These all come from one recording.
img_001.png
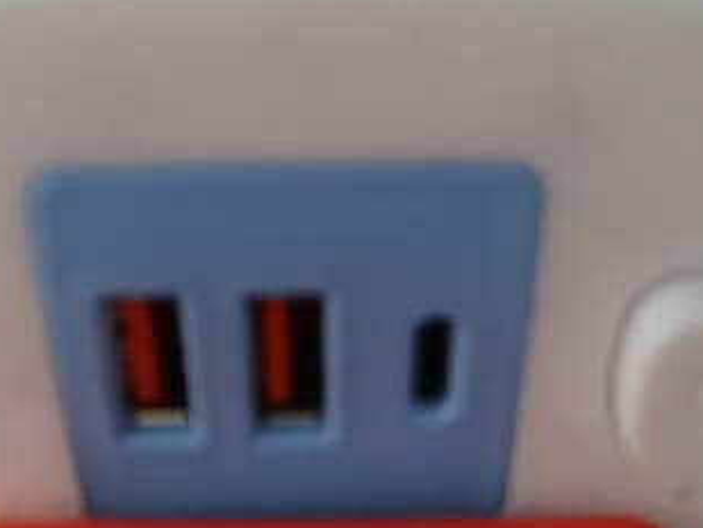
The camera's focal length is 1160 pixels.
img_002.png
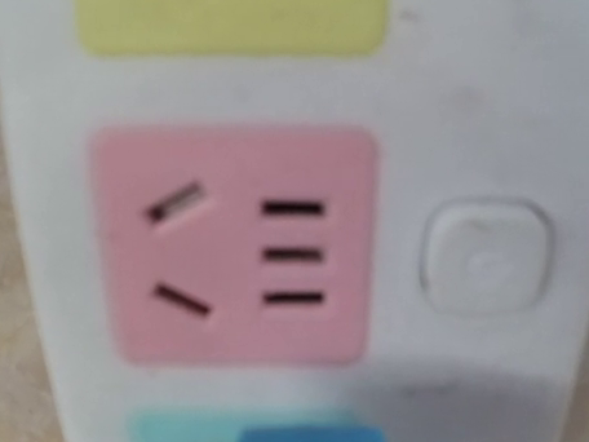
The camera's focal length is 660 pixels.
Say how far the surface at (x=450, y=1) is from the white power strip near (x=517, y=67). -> about 0.4 inches
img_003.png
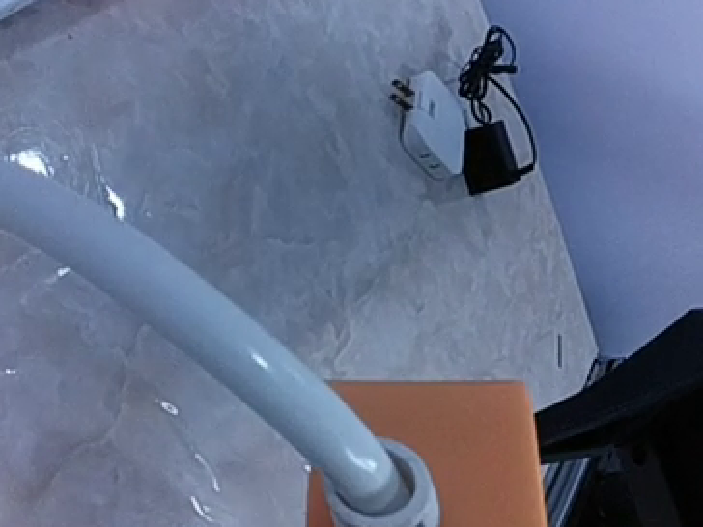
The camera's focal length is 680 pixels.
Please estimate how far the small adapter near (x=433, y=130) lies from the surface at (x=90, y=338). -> about 11.4 inches
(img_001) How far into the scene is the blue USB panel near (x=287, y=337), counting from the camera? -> about 3.0 inches
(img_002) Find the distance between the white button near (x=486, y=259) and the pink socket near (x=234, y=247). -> about 1.2 inches
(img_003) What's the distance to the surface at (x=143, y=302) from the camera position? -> about 2.6 inches
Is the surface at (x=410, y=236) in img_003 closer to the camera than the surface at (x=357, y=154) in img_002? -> no
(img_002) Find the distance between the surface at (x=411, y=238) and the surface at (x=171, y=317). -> about 1.3 inches
